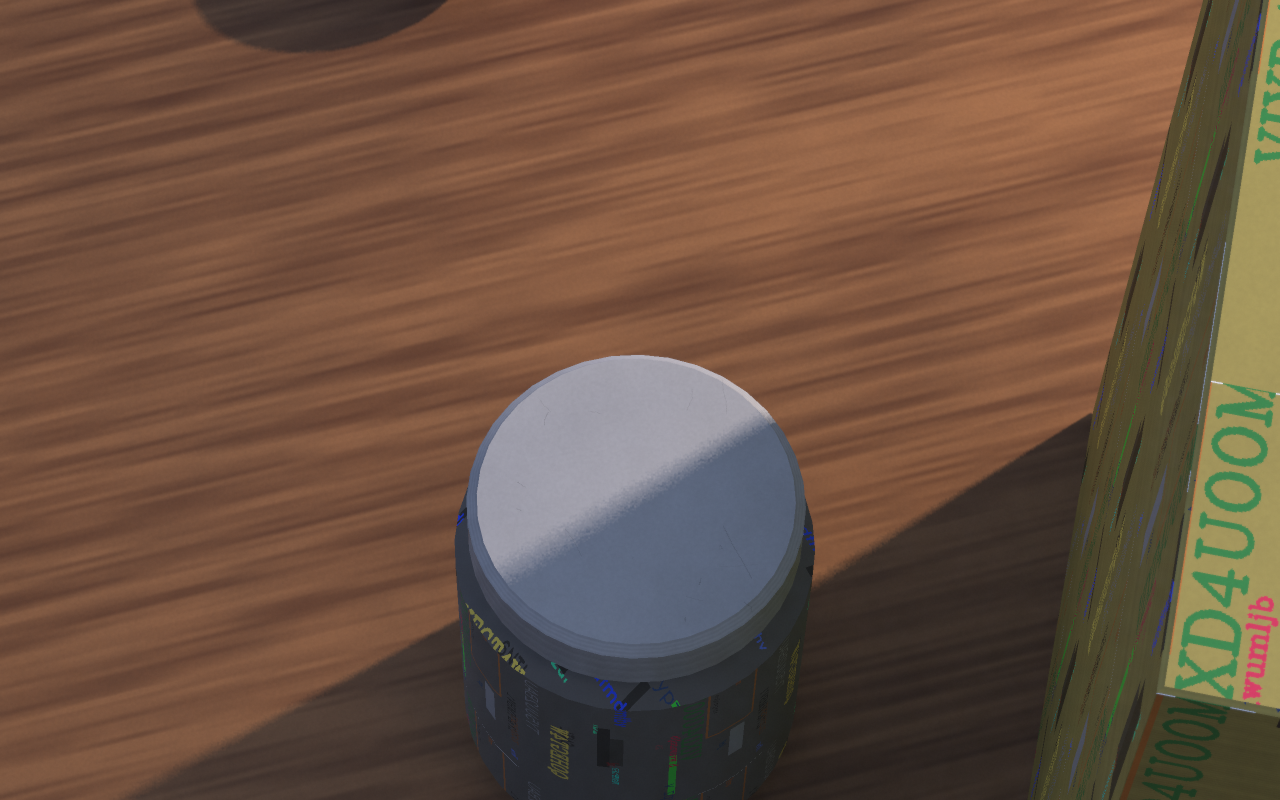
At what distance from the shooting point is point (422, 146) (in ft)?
2.696

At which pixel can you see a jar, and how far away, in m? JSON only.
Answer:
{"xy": [633, 586], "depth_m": 0.665}

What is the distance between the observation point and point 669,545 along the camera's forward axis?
2.196ft

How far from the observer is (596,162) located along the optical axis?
0.820m

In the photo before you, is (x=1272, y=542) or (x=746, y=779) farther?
(x=746, y=779)

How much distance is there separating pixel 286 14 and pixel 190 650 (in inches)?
6.44

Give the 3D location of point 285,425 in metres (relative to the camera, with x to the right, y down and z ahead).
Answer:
(-0.078, 0.006, 0.787)

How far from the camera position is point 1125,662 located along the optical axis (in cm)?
51.1

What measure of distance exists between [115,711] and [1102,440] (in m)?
0.214

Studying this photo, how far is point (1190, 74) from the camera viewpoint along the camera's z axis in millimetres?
646

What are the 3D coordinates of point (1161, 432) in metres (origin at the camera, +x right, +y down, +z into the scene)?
(0.077, 0.005, 0.529)

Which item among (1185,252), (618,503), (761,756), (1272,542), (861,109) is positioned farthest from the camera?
(861,109)

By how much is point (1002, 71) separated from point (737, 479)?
19.4 cm

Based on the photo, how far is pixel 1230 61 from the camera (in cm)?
53.4

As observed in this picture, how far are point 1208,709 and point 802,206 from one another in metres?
0.386

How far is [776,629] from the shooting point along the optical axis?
2.235ft

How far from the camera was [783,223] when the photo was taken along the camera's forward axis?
2.669 feet

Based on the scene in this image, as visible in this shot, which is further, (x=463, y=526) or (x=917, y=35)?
(x=917, y=35)
